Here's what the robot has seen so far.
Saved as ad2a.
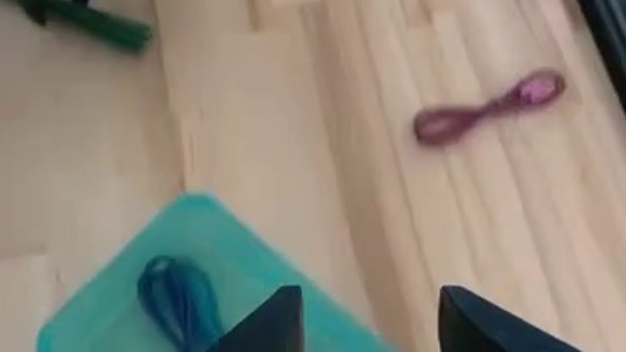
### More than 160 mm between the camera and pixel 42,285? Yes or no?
Yes

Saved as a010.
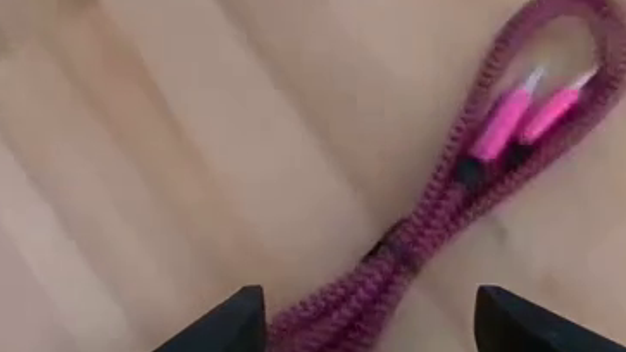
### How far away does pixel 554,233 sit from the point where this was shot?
It's 132 mm away.

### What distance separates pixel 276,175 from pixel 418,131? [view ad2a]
Best guess: 120 mm.

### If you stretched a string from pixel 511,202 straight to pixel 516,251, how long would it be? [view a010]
I get 12 mm.

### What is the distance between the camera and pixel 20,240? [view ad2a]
Roughly 364 mm from the viewpoint.

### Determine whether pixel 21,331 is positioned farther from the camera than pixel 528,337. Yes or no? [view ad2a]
Yes

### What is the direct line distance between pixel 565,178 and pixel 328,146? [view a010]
Somewhere around 59 mm.

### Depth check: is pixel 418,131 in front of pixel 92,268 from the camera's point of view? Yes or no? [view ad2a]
No

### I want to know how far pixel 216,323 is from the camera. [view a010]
Maybe 84 mm.

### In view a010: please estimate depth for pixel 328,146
Looks like 134 mm.

